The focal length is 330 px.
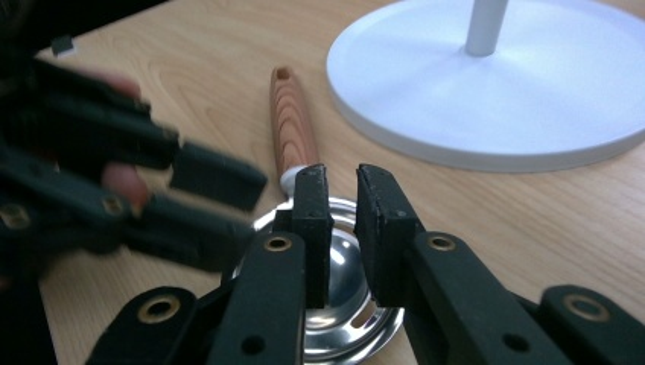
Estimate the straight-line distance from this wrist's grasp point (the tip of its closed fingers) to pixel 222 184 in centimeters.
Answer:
6.2

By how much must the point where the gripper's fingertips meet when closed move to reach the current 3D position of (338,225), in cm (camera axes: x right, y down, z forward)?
(-0.3, 0.9, 1.0)

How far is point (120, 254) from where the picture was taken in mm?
160

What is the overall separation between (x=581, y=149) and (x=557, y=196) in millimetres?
26

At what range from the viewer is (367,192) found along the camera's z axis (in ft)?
0.289

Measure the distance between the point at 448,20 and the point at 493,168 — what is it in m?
0.152

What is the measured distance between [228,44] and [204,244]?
24.9 centimetres

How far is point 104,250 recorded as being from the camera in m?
0.101

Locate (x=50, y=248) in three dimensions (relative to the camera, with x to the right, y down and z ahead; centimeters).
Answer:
(-7.4, 1.8, 9.0)

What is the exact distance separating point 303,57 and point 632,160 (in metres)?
0.218

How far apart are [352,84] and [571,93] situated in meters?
0.122

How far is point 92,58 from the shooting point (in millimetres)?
329

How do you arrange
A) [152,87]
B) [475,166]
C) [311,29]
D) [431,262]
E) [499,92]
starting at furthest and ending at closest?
1. [311,29]
2. [152,87]
3. [499,92]
4. [475,166]
5. [431,262]

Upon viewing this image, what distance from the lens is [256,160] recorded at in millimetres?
192

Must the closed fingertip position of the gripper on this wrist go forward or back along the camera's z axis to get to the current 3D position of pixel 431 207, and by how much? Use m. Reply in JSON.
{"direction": "forward", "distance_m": 0.042}

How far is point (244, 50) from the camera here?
0.291m

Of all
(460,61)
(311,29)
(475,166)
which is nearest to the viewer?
(475,166)

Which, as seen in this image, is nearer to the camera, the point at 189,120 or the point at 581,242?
the point at 581,242

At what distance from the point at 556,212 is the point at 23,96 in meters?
0.218

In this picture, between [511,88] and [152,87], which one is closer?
[511,88]

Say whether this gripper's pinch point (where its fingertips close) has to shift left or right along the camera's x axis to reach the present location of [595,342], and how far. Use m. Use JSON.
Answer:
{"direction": "right", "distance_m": 0.032}

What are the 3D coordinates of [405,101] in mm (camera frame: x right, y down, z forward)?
(49, -48, 195)

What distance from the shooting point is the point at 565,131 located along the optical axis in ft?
0.528

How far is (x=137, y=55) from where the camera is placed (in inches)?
12.55

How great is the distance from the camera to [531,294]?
122 millimetres

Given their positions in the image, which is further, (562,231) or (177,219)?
(562,231)

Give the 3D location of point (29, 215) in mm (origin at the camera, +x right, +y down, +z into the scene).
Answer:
(-78, 9, 88)
